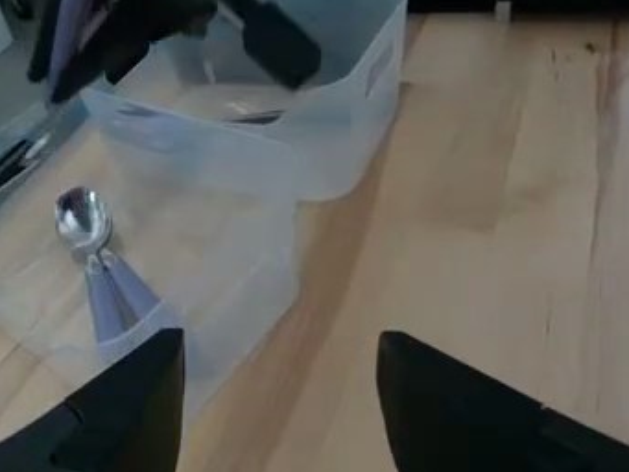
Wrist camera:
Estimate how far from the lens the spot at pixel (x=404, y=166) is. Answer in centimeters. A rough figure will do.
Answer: 39 cm
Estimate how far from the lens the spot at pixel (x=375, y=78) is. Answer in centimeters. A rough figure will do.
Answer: 36 cm
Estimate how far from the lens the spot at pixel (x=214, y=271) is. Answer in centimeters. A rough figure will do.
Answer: 34 cm
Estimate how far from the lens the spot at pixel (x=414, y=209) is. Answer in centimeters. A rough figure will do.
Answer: 36 cm
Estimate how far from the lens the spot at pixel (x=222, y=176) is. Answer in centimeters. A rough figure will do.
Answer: 38 cm
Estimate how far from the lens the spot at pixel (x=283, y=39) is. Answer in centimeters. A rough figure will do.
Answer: 24 cm
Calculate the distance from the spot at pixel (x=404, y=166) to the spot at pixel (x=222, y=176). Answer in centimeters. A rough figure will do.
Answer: 12 cm
